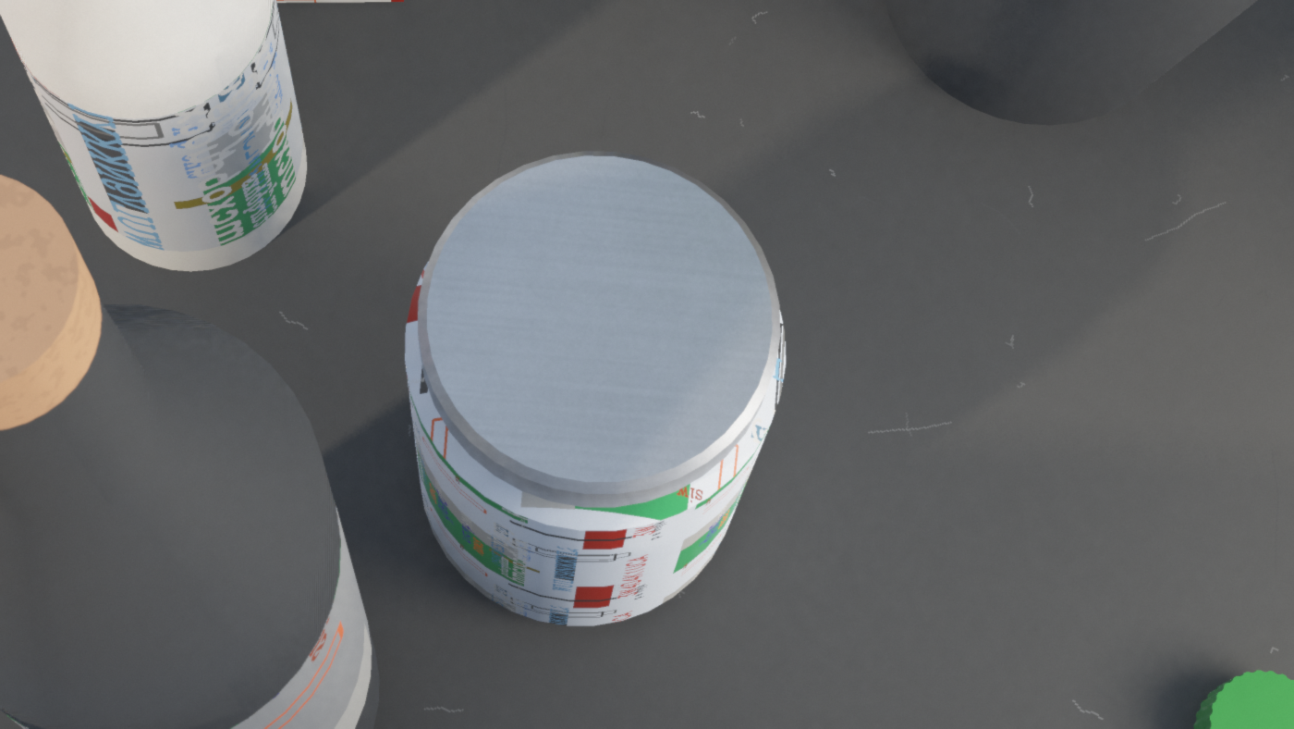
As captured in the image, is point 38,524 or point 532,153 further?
point 532,153

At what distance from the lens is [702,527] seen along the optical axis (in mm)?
508

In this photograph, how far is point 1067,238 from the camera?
24.32 inches

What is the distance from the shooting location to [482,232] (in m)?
0.470

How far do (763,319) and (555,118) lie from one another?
0.170 metres

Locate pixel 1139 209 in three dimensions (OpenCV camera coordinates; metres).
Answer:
(0.139, -0.044, 0.622)

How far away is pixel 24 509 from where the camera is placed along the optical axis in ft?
1.068

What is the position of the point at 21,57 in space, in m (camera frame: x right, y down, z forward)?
(-0.143, -0.070, 0.504)

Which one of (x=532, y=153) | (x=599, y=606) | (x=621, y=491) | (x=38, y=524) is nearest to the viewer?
(x=38, y=524)

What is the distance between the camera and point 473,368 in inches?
18.13

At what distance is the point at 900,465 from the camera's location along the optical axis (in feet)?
1.948

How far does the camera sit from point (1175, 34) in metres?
0.548

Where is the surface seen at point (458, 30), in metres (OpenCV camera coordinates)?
(-0.053, -0.094, 0.626)

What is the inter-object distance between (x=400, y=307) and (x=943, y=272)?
0.150 metres

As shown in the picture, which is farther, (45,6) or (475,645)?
(475,645)

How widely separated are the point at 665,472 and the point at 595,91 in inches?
7.65

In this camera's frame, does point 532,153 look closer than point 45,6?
No

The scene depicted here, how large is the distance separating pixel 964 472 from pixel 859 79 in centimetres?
11.8

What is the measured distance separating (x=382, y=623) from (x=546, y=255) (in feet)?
0.472

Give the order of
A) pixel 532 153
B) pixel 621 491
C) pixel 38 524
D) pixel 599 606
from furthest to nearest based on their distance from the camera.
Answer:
pixel 532 153, pixel 599 606, pixel 621 491, pixel 38 524

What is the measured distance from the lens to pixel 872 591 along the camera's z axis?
583mm

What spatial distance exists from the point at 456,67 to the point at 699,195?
0.546ft

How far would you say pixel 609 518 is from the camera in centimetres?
47.1
